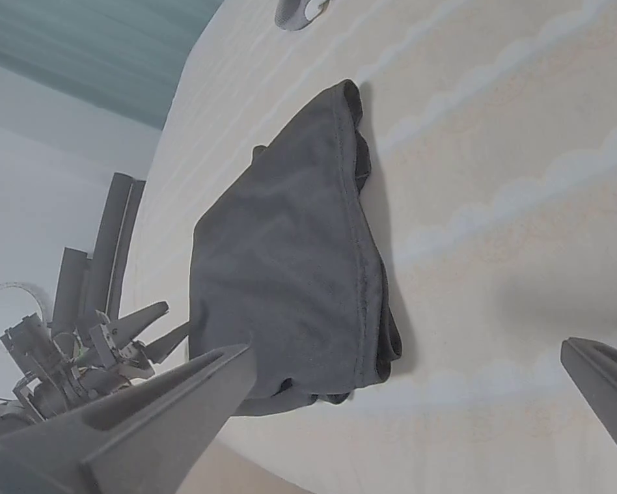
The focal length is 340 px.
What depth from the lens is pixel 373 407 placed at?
0.610ft

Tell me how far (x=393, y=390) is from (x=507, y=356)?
69 millimetres

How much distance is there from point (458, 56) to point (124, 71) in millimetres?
2581

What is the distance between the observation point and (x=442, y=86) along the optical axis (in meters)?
0.18

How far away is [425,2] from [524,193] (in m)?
0.18

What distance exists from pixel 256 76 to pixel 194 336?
36.8 cm

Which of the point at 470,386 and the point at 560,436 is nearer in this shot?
the point at 560,436

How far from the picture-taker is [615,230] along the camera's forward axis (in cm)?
9.3

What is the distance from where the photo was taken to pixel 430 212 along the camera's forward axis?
0.17 m

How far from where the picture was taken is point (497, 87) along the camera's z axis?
0.14 m

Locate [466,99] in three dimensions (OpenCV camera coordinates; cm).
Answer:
(8.6, -8.2, 16.1)

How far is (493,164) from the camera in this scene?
144 mm

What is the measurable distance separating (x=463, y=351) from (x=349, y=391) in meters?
0.07

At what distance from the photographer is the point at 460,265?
153mm

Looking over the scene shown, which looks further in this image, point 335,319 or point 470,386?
point 335,319

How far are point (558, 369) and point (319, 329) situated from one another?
14.2 centimetres

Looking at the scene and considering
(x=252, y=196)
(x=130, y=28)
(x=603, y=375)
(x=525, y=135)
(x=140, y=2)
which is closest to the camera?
(x=603, y=375)

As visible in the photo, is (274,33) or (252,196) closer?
(252,196)

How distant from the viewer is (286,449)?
255 mm

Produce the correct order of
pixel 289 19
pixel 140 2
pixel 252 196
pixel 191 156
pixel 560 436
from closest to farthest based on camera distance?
pixel 560 436
pixel 252 196
pixel 289 19
pixel 191 156
pixel 140 2

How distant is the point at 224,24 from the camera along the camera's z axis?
94.4 centimetres

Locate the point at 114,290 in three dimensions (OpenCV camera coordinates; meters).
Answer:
(-1.405, 0.344, 2.400)

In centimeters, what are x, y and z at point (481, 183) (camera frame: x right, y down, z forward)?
(8.4, -3.0, 14.8)
